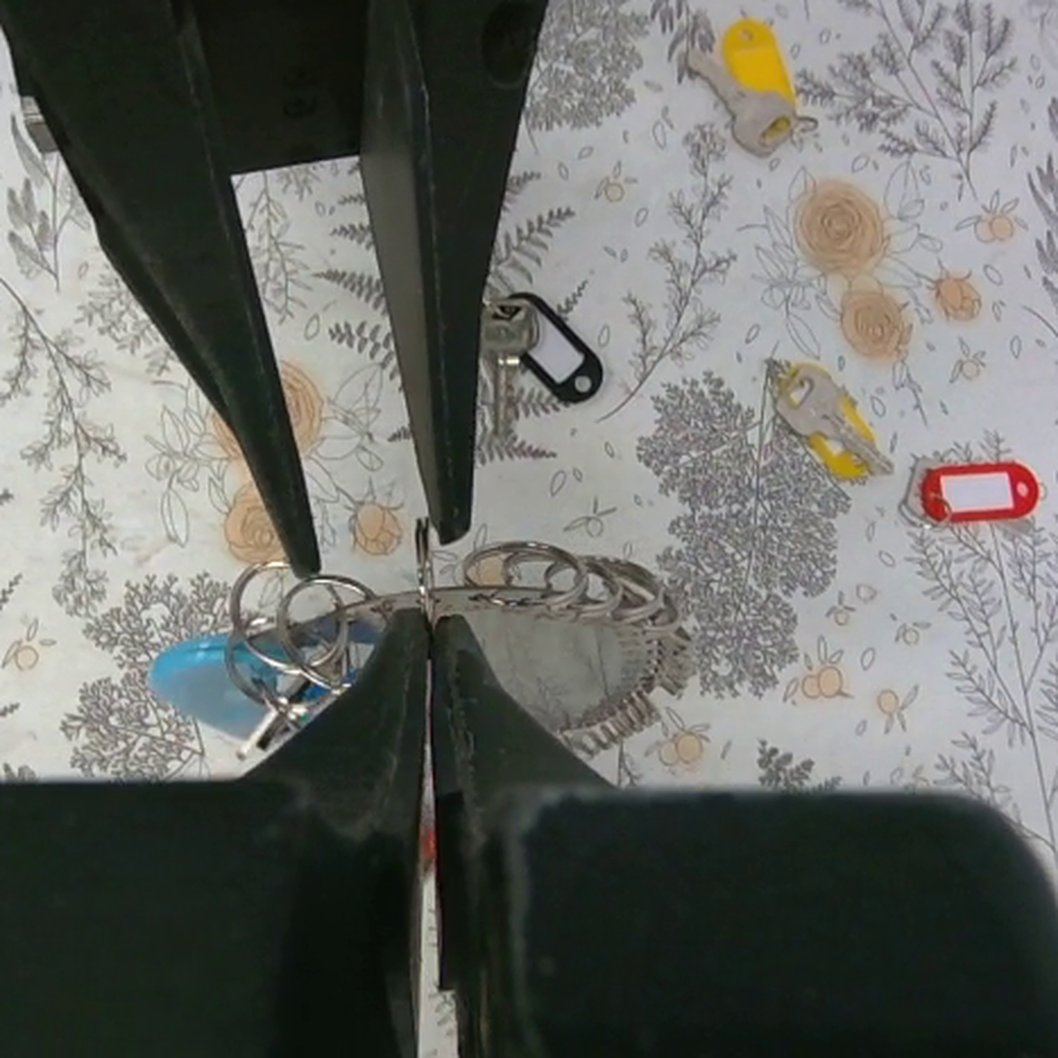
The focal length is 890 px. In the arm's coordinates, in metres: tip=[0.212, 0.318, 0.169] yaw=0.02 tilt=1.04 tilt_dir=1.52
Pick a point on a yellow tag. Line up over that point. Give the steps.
Yellow tag: at (843, 467)
Where the gripper would land: (385, 651)
Gap right in the image ≈ 0.173 m
Gap up in the image ≈ 0.070 m
Image right, in the arm's axes = (cos(yaw), sin(yaw)) = (cos(0.02), sin(0.02)) = (1.000, 0.020)
Image up, in the arm's axes = (-sin(yaw), cos(yaw)) = (-0.020, 1.000)
Move = gap right × image right + gap up × image up = 0.173 × (1.000, 0.020) + 0.070 × (-0.020, 1.000) = (0.172, 0.073) m
Goal = tip + move = (0.212, 0.318) + (0.172, 0.073) = (0.384, 0.391) m
Length of the move = √(0.172² + 0.073²) = 0.187 m
Lined up to begin with (within 0.02 m)? 0.187 ≥ 0.02, so no
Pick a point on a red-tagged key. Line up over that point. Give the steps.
Red-tagged key: at (954, 492)
Where the gripper would land: (385, 651)
Gap right in the image ≈ 0.217 m
Gap up in the image ≈ 0.061 m
Image right, in the arm's axes = (cos(yaw), sin(yaw)) = (cos(0.02), sin(0.02)) = (1.000, 0.020)
Image up, in the arm's axes = (-sin(yaw), cos(yaw)) = (-0.020, 1.000)
Move = gap right × image right + gap up × image up = 0.217 × (1.000, 0.020) + 0.061 × (-0.020, 1.000) = (0.216, 0.065) m
Goal = tip + move = (0.212, 0.318) + (0.216, 0.065) = (0.428, 0.383) m
Length of the move = √(0.216² + 0.065²) = 0.226 m
Lined up to begin with (within 0.02 m)? 0.226 ≥ 0.02, so no
